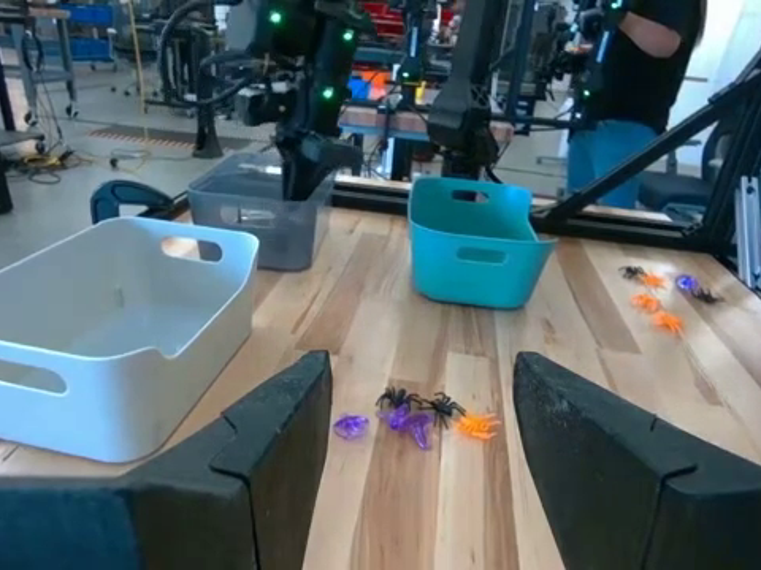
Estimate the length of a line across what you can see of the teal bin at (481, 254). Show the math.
Physical span ≈ 13.1 cm
Edges: (411, 235), (551, 253)
Apparent span = √((551 - 411)² + (253 - 235)²) = 141 px
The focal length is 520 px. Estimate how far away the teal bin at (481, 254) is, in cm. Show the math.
Depth = focal length × physical span / apparent span = 520 × 13.1 / 141 = 48.3 cm
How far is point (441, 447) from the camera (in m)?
0.34
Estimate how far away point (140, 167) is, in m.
3.96
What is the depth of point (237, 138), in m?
4.74
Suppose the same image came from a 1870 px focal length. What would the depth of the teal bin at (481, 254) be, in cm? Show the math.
Depth = focal length × physical span / apparent span = 1870 × 13.1 / 141 = 173.7 cm
